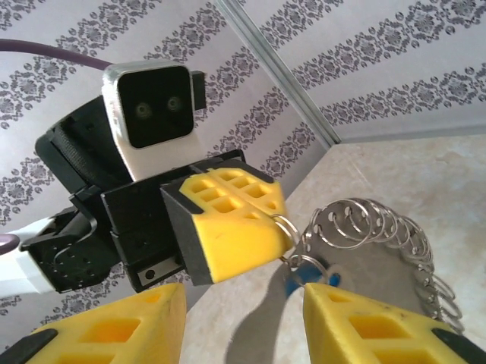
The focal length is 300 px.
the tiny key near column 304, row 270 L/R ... Right
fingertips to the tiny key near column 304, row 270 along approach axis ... 3 cm
